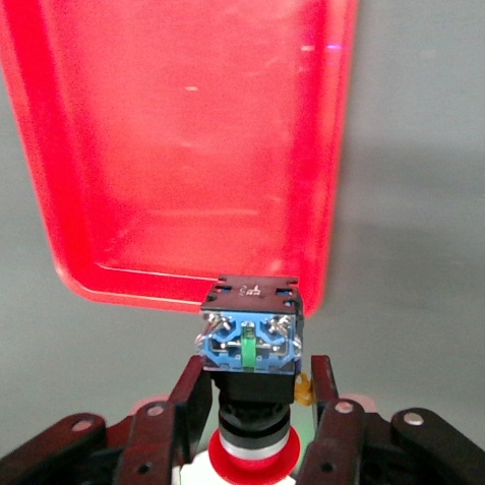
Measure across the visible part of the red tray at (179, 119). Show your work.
Physical span ≈ 27.6 cm
Edge pixels: (26, 155), (338, 155)
Span in pixels = 338 - 26 = 312 px
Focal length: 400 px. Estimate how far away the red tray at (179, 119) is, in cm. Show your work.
Distance = focal length × physical span / span in pixels = 400 × 27.6 / 312 = 35.4 cm
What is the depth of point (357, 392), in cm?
47.3
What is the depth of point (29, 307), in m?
0.467
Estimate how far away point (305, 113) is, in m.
0.324
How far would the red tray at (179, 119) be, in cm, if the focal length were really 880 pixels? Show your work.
Distance = focal length × physical span / span in pixels = 880 × 27.6 / 312 = 77.8 cm
